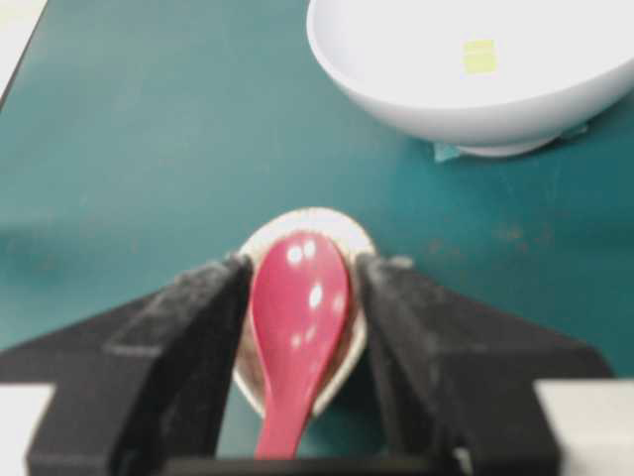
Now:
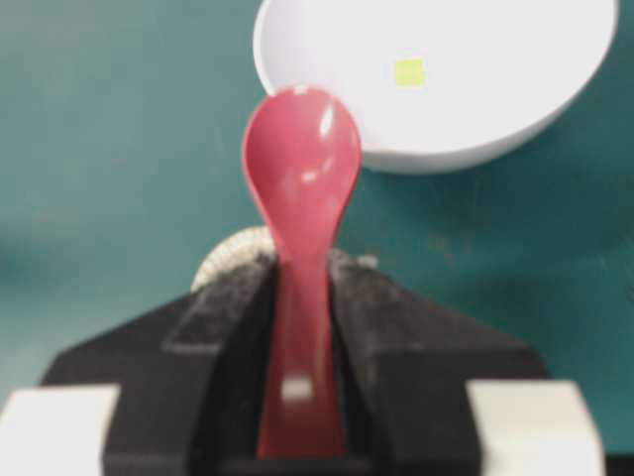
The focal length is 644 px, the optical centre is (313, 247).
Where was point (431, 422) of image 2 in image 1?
on the gripper
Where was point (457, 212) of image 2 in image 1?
[532, 201]
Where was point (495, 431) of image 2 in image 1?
on the gripper
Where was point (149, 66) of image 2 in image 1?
[216, 80]
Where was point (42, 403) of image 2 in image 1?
on the gripper
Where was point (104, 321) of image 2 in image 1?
hidden
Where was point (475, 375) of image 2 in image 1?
on the gripper
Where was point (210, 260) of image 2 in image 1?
[252, 244]
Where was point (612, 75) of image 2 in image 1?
out of view
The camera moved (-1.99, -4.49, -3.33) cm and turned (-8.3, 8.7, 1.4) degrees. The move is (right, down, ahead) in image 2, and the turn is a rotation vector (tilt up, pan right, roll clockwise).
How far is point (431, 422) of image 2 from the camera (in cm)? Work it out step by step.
Same point in image 1: it moves with the camera, so can't triangulate
Depth: about 7.6 cm
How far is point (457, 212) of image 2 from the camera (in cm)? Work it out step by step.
Same point in image 1: (532, 201)
Lens distortion: small
Corrected for the turn = (532, 201) rotated by (8.3, -8.7, -1.4) degrees = (428, 105)
Disparity in y = 105 - 212 = -107 px
Pixels from centre = 105 - 247 = -142 px
Depth = (focal length * move down - pixels from centre * move ahead) / disparity = (644 * (-4.49) - (-142) * (-3.33)) / (-107) = (-2891.56 - 472.86) / (-107) = -3364.42 / (-107) = 31.4 cm
